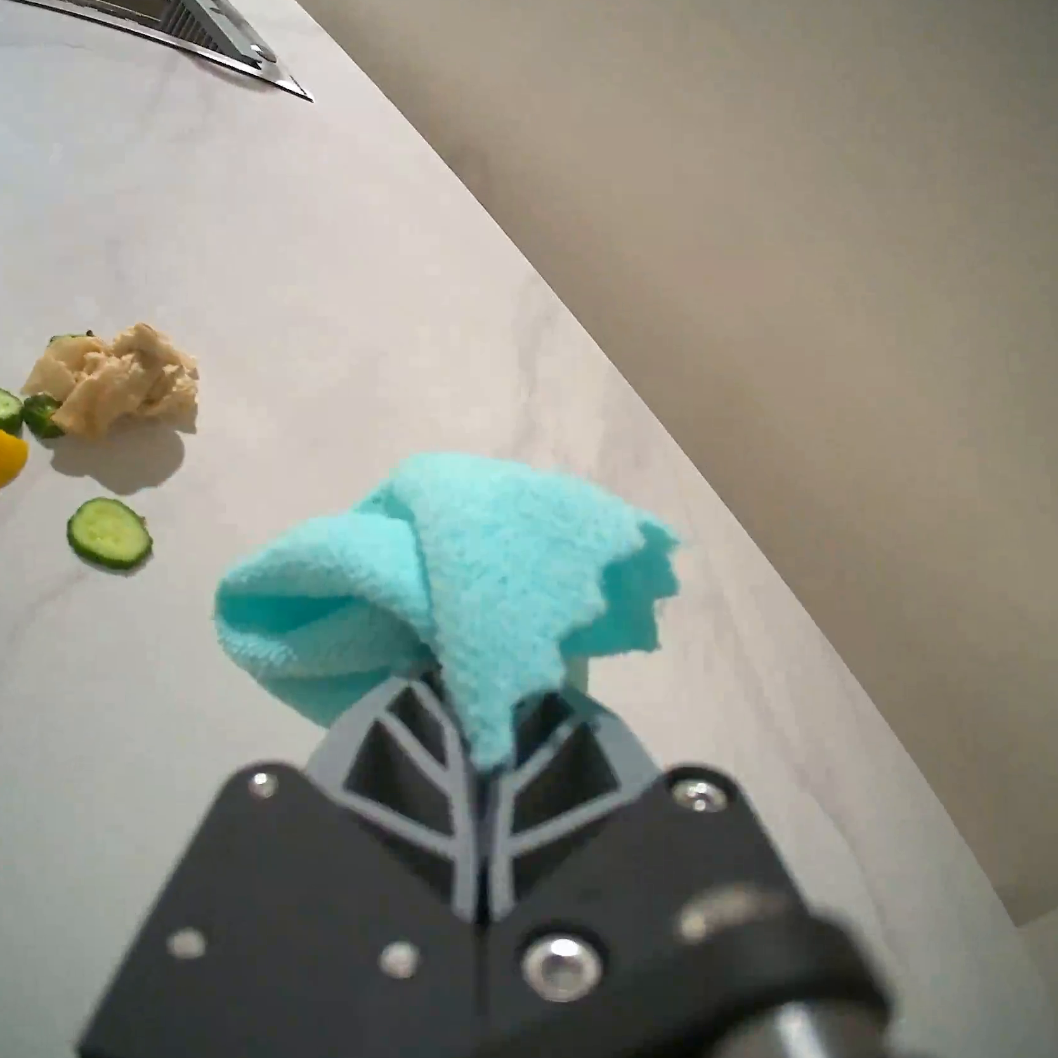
(1) From this view, does the cucumber slice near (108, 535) appear narrower than 0.064m?
A: No B: Yes
Solution: B: Yes
(2) The turquoise cloth near (378, 605): which way does the cucumber slice have to move to get there, right or left?
A: left B: right
Solution: B: right
(3) Measured from the camera, is the cucumber slice farther or closer than the turquoise cloth near (378, 605)?
A: closer B: farther
Solution: B: farther
